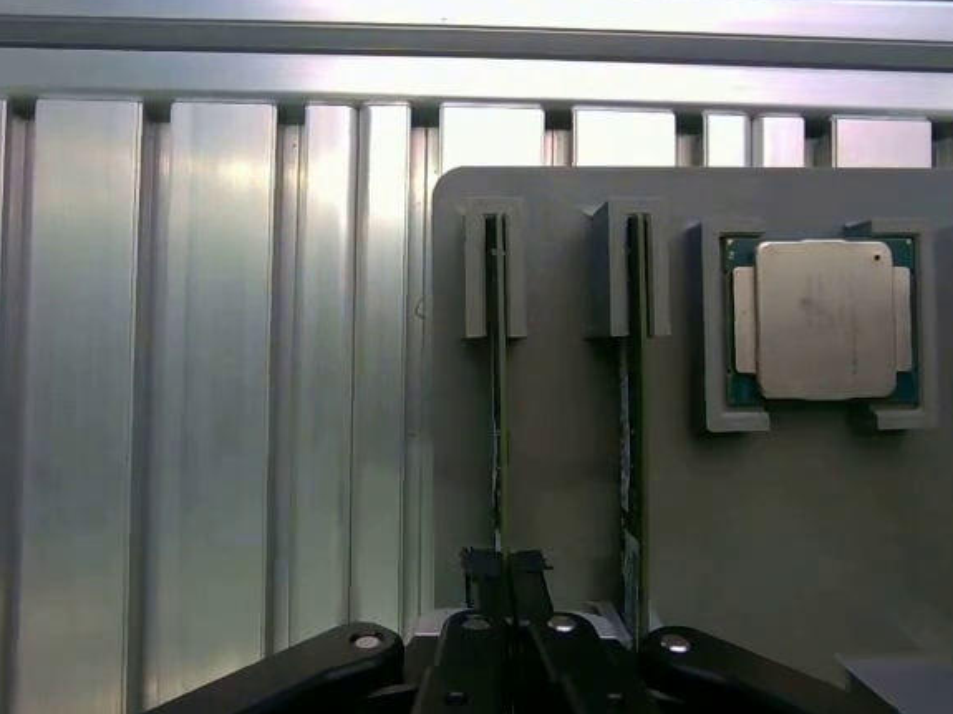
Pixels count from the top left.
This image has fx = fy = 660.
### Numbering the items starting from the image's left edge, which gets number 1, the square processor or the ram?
the ram

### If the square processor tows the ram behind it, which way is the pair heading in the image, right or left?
right

